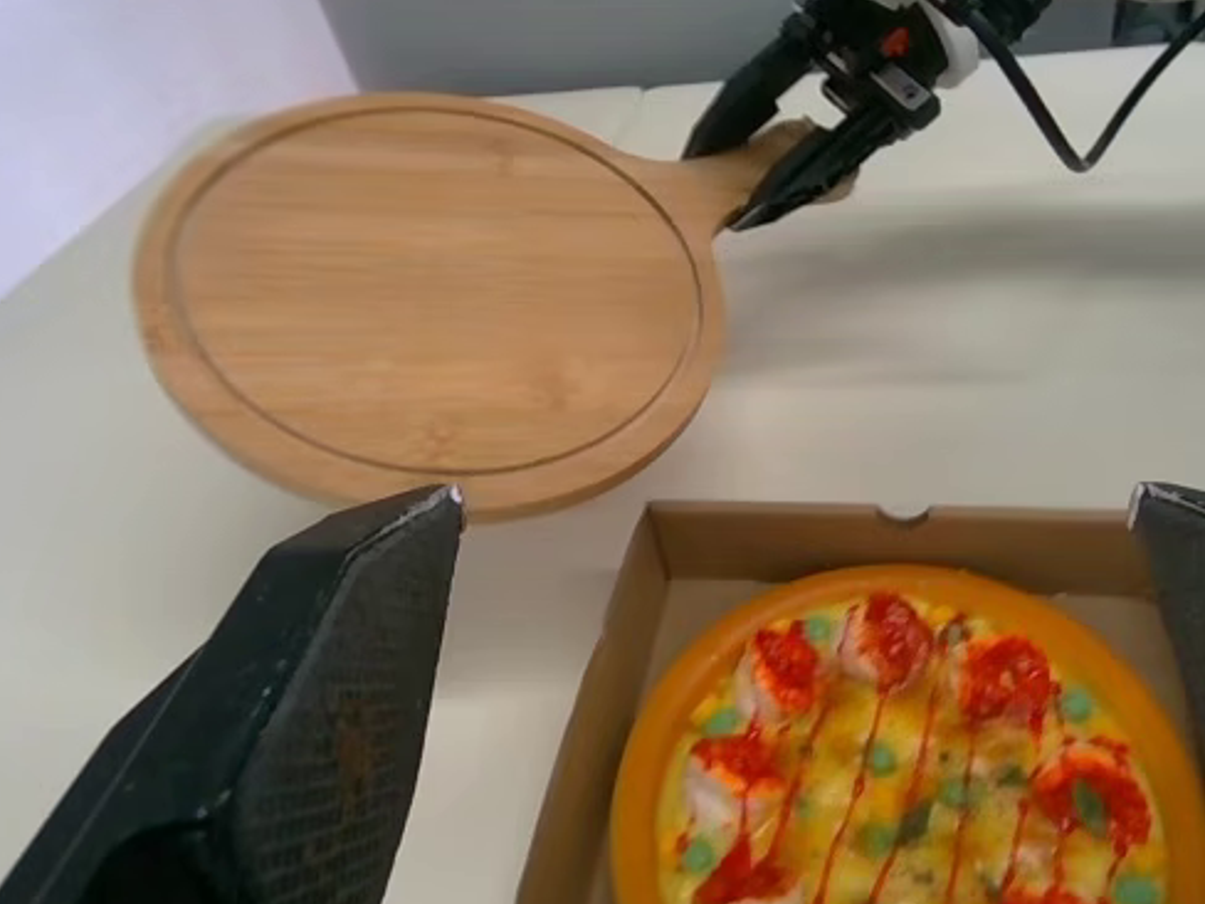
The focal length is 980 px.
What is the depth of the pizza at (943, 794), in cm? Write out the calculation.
Real size ~ 14.0 cm
Edge pixels: (655, 794), (1156, 794)
Apparent size = 1156 - 655 = 501 px
Depth = focal length * real size / apparent size = 980 * 14.0 / 501 = 27.4 cm
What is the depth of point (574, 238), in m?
0.352
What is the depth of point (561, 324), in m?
0.325
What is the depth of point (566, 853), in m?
0.271
